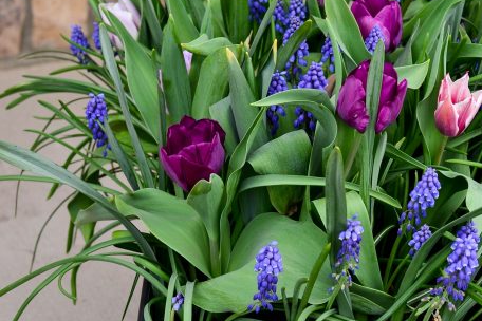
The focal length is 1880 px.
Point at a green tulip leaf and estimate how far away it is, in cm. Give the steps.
Pixel: (243, 264)
Edges: (193, 302), (325, 233)
Apparent size = √((325 − 193)² + (302 − 233)²) = 149 px
Actual size ≈ 10.4 cm
Depth = focal length × actual size ÷ apparent size = 1880 × 10.4 ÷ 149 = 131.2 cm
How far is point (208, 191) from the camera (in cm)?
128.2
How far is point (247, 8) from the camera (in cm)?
150.6
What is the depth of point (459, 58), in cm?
148.9
